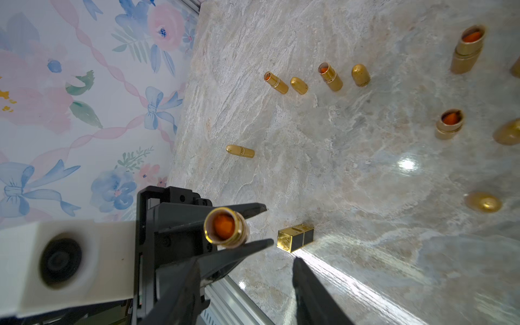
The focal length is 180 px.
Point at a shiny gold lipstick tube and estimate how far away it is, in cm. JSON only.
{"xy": [273, 80], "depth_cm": 32.9}
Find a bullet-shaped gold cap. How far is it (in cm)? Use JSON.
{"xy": [360, 72], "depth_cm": 24.9}
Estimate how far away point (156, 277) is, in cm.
11.8
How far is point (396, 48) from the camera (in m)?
0.251
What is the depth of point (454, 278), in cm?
19.5
